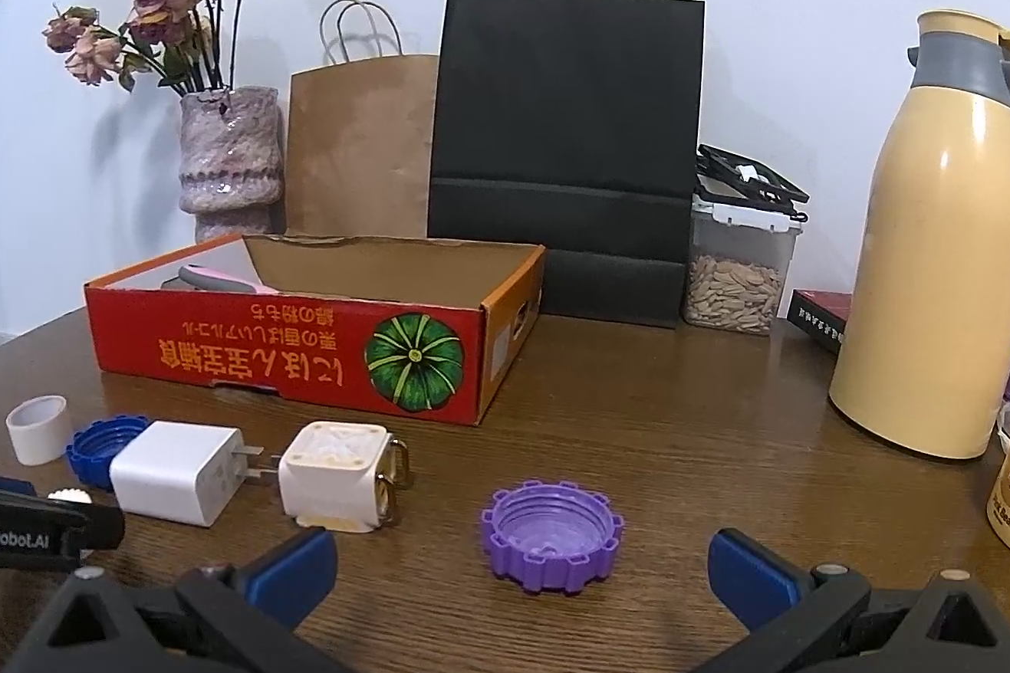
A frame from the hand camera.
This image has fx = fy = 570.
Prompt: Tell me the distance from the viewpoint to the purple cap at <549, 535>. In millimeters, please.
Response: 218 mm

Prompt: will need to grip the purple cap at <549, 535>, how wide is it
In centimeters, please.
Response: 5.2 cm

